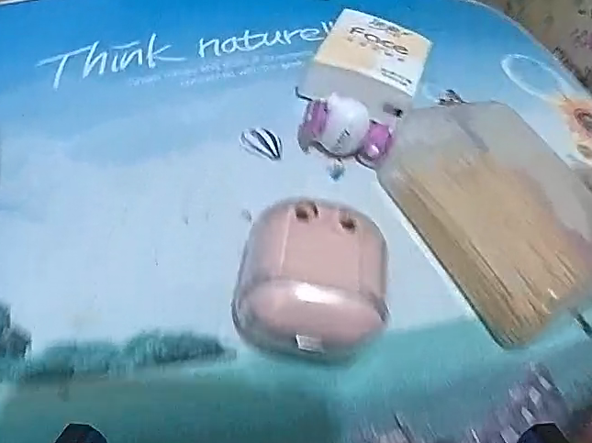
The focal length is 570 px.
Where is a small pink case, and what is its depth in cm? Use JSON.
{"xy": [310, 284], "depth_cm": 14.4}
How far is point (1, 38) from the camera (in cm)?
22.8
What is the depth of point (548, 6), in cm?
127.0
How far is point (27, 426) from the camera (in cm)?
13.0
